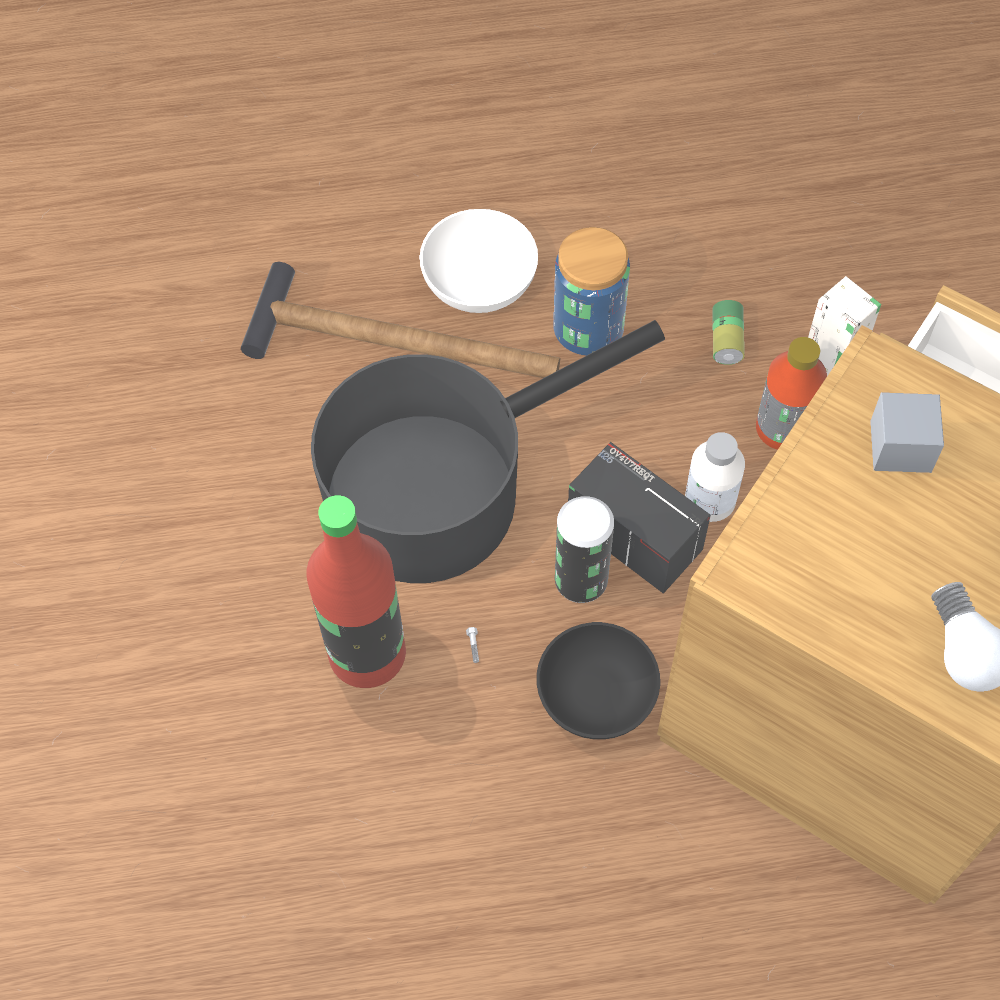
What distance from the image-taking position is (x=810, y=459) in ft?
4.33

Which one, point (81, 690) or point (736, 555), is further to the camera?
point (81, 690)

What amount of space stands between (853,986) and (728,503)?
474mm

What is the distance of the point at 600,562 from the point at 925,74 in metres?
0.79

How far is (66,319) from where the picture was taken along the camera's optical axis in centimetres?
181.0

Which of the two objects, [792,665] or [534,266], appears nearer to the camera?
[792,665]

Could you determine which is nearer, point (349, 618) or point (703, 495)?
point (349, 618)

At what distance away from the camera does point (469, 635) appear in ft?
5.34

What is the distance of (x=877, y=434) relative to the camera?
1.30m

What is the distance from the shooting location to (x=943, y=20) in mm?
1994

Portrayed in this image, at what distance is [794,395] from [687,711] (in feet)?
1.15

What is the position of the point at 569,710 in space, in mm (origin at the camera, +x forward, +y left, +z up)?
(1591, -66, -201)

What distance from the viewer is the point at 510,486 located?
5.266ft

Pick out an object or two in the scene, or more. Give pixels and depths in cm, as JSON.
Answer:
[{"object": "bulb", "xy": [968, 640], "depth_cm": 119.7}, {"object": "can", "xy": [583, 549], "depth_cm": 153.6}]

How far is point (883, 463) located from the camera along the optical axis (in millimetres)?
1302

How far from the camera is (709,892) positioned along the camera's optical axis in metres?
1.51

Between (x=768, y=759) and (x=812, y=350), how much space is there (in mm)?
406

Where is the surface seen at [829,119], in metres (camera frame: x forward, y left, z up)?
(1.926, -0.381, 0.440)
